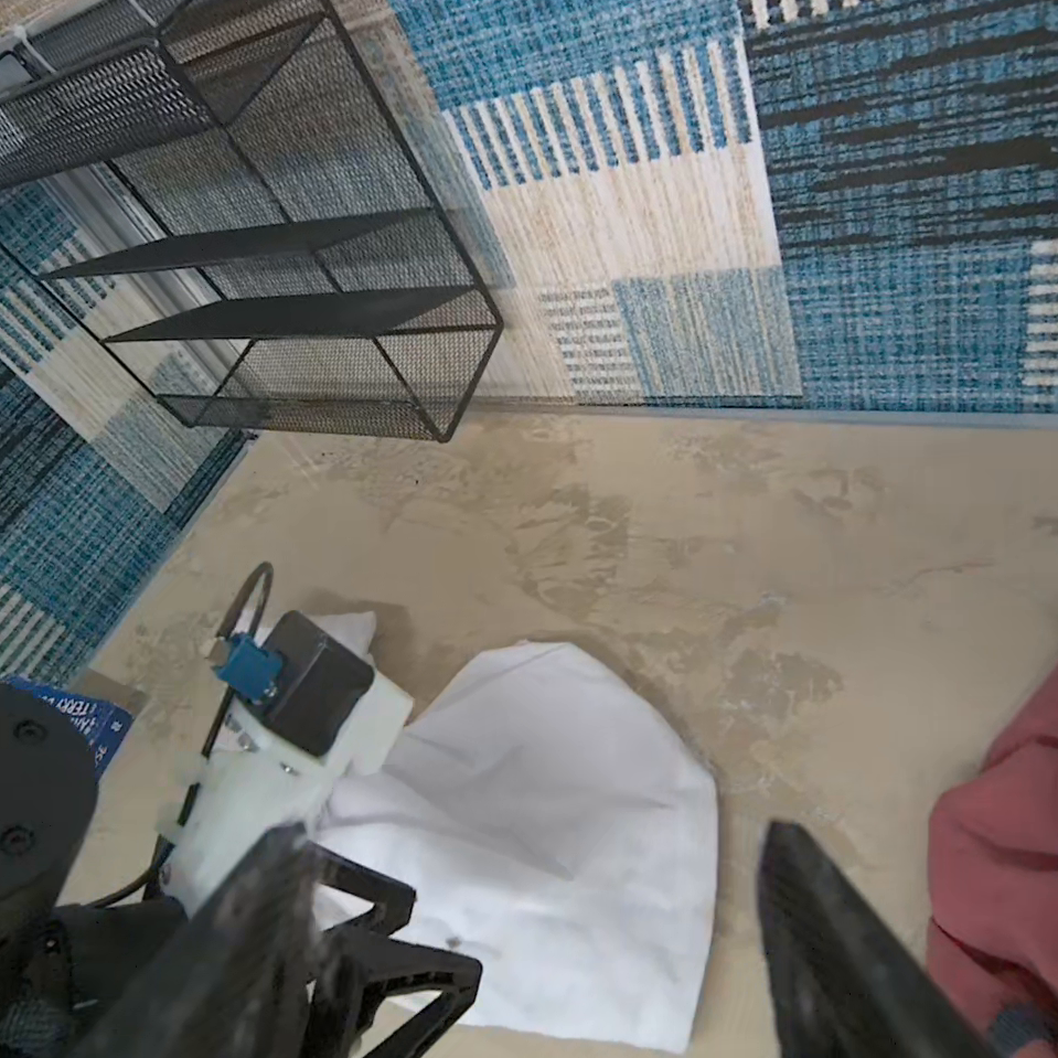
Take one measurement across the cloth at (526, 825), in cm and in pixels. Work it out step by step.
Actual size ≈ 22.3 cm
Opposite edges: (428, 708), (691, 1022)
Size in the image = sqrt((691 - 428)^2 + (1022 - 708)^2) = 410 px
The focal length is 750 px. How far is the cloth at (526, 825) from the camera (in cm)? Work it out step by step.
Depth = focal length * actual size / size in the image = 750 * 22.3 / 410 = 40.8 cm
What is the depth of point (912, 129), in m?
0.414
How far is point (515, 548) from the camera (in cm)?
57.5
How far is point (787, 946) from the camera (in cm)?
8.5
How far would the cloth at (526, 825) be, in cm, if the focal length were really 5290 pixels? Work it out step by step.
Depth = focal length * actual size / size in the image = 5290 * 22.3 / 410 = 287.7 cm
